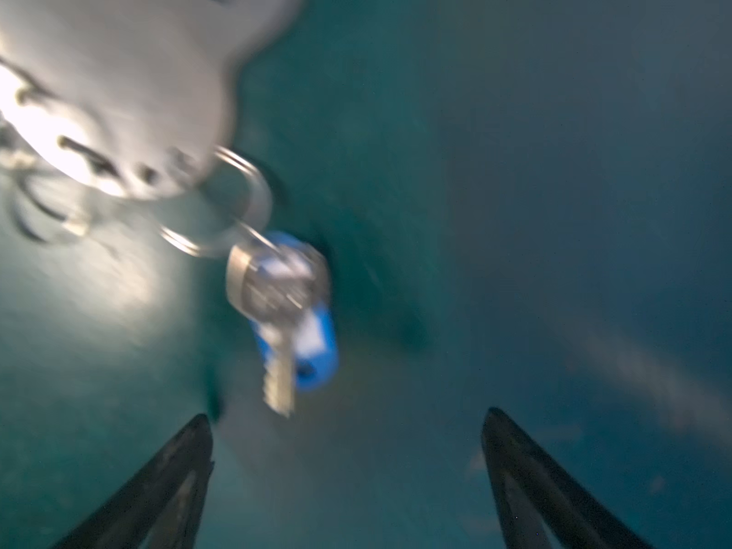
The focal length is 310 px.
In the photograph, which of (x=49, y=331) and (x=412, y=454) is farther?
(x=412, y=454)

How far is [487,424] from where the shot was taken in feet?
0.326

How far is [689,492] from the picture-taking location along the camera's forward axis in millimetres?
199

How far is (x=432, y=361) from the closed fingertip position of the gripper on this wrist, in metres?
0.041

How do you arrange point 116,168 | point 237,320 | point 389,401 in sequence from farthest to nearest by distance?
point 389,401, point 237,320, point 116,168

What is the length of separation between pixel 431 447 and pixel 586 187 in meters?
0.107

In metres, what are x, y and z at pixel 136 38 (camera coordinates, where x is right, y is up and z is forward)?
(-0.051, 0.049, 0.061)

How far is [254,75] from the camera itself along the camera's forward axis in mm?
70

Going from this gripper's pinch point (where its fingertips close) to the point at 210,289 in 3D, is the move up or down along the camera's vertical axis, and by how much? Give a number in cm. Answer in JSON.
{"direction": "up", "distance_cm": 3.9}

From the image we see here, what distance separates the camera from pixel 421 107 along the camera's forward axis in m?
0.083

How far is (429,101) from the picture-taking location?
0.273 ft

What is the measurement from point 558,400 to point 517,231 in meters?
0.078

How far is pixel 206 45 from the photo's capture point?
65 mm

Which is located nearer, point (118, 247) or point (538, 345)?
point (118, 247)

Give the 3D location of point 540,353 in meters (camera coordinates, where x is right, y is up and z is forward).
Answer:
(0.067, -0.028, 0.129)

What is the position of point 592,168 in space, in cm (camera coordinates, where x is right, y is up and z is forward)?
(7.3, 3.3, 10.5)

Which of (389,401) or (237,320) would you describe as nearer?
(237,320)

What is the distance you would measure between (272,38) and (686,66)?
127 mm

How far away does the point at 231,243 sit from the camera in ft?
0.269

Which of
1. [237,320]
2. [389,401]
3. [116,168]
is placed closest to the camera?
[116,168]

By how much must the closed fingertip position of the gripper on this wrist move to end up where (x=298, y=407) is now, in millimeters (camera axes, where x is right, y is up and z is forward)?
(-14, 1, 11)

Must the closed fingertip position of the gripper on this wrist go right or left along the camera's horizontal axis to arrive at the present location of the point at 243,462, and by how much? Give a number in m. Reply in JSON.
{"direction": "left", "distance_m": 0.034}

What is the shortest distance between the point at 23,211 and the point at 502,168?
0.421ft

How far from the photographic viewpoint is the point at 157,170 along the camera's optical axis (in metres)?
0.071

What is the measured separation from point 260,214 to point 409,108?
4.9cm

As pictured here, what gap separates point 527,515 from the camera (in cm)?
8.6

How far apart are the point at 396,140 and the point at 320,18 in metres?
0.033
